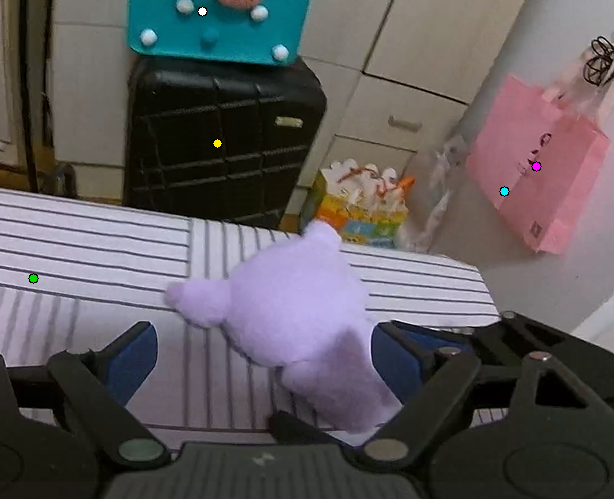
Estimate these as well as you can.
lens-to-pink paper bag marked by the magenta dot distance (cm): 73
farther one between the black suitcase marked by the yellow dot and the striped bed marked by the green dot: black suitcase
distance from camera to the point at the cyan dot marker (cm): 81
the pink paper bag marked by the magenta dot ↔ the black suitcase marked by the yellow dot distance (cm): 62
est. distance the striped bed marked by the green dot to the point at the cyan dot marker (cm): 85
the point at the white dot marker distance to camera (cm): 57
